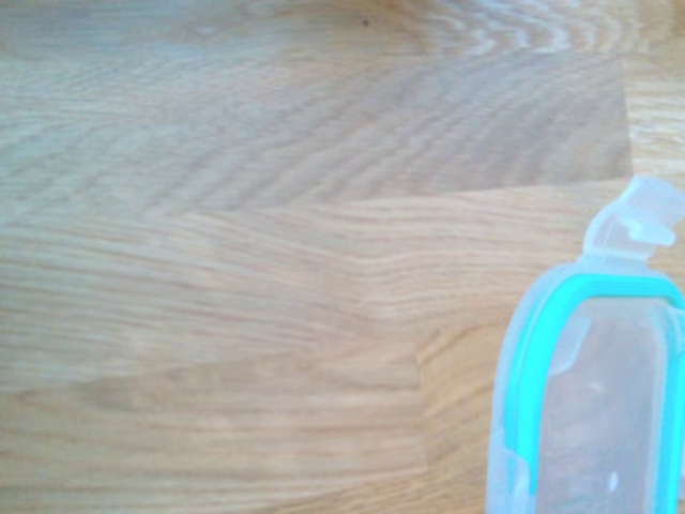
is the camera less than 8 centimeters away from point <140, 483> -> Nope.
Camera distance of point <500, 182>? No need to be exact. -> 24 centimeters.
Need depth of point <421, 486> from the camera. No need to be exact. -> 23 centimeters.
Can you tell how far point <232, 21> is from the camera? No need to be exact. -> 22 centimeters.
